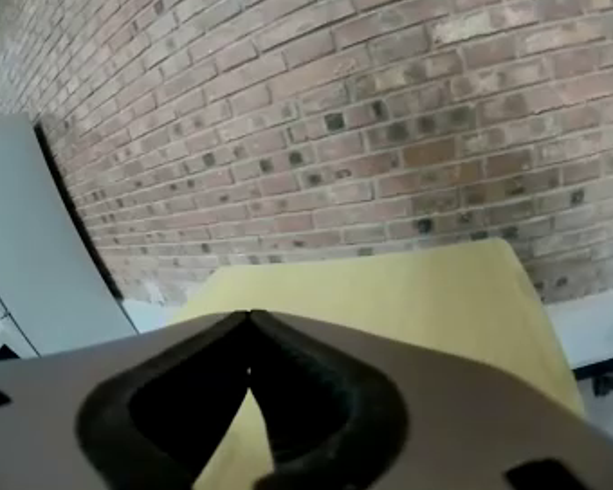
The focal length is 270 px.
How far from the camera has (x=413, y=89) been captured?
0.502 m

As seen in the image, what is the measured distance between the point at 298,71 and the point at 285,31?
96 mm

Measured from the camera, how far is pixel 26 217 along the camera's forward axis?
83.1 centimetres

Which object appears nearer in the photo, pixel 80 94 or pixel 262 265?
pixel 262 265

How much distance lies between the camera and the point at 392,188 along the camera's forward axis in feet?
2.093

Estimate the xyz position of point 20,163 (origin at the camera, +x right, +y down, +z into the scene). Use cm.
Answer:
(-128.8, -29.9, 77.8)

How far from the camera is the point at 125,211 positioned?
0.963 m

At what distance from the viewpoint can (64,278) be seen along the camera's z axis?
1023 millimetres

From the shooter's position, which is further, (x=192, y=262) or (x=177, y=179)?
(x=192, y=262)

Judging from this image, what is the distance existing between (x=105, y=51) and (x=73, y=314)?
1233 mm

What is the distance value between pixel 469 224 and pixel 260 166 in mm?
543

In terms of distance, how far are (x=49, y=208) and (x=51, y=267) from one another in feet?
0.960

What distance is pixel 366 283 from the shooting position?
471 millimetres

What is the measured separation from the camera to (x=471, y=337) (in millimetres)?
321

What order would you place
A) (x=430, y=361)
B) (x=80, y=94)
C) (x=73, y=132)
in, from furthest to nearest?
(x=73, y=132) → (x=80, y=94) → (x=430, y=361)

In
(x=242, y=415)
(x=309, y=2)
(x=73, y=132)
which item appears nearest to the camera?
(x=242, y=415)

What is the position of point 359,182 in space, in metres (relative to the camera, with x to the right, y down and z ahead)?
(0.131, -0.146, 0.651)

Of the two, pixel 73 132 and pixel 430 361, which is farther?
pixel 73 132

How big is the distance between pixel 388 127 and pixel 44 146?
158.8 centimetres

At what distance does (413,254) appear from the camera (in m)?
0.498

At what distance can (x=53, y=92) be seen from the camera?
72.9 centimetres

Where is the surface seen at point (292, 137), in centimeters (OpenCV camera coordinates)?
(-2.7, -25.8, 62.5)

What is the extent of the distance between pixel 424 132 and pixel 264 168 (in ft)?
1.315
